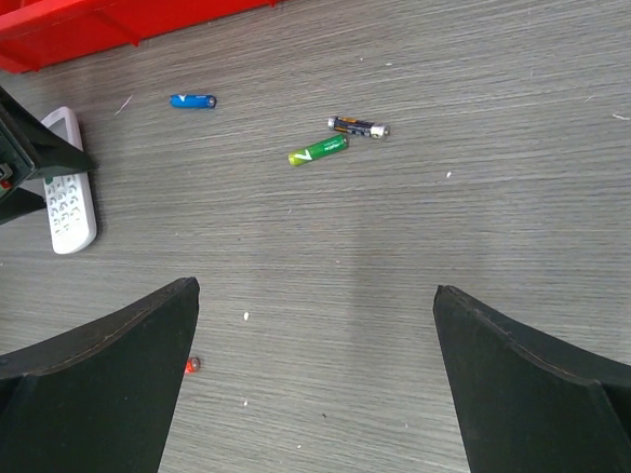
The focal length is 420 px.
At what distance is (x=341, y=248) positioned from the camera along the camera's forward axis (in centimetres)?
28.7

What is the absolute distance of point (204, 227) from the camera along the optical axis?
33.9 cm

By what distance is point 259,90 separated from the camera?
33.4 centimetres

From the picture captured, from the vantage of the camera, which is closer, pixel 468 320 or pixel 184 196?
pixel 468 320

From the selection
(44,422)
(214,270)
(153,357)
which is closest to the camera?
(44,422)

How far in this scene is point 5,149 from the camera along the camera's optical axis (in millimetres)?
305

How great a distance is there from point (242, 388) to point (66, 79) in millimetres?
368

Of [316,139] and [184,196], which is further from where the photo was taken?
[184,196]

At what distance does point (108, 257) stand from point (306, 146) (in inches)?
8.25

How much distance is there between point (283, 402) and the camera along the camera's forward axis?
0.951 feet

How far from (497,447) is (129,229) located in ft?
1.151

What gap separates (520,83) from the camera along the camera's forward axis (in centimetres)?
25.2

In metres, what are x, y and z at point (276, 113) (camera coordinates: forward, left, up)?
(0.324, 0.030, 0.094)

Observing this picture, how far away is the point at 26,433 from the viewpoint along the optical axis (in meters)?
0.064

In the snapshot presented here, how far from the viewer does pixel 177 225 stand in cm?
35.0

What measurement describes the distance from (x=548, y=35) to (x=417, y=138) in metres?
0.096

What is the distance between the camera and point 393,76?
0.944 ft

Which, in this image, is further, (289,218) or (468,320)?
(289,218)

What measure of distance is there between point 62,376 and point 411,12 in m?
0.300

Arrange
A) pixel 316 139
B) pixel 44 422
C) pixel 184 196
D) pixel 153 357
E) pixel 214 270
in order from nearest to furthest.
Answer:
pixel 44 422
pixel 153 357
pixel 316 139
pixel 214 270
pixel 184 196

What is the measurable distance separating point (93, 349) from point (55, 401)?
1.5 centimetres

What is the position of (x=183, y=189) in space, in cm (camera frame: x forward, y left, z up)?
(35.3, 11.0, 3.9)

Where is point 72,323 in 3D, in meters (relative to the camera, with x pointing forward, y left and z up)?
(0.388, 0.223, -0.080)
